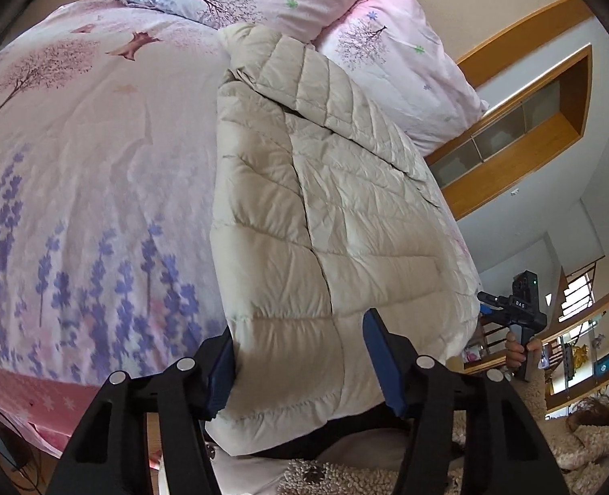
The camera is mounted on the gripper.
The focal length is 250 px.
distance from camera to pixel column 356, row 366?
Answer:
The depth is 0.120 m.
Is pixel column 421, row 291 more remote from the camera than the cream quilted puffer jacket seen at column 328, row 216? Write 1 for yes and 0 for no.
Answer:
1
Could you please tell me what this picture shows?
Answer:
A cream quilted garment lies on a bed with floral bedding, with black gripper fingers in front of it and a person's hand holding a black device at the right.
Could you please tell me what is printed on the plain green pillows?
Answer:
The pillows are actually mostly pale pink and white, with a print that includes branching trees.
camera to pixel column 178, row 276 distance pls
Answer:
Somewhere near 0.109 m.
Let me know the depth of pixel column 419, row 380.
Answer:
I'd estimate 0.068 m.
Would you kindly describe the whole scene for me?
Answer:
The view is tilted and shows a room with a bed covered in pink and purple floral bedding, with matching pillows at the top. A cream quilted garment is laid out on the bed, and two dark gripper fingers reach in from the bottom. On the right, a hand holds a black handheld device, with wooden-framed structures and a pale wall behind it.
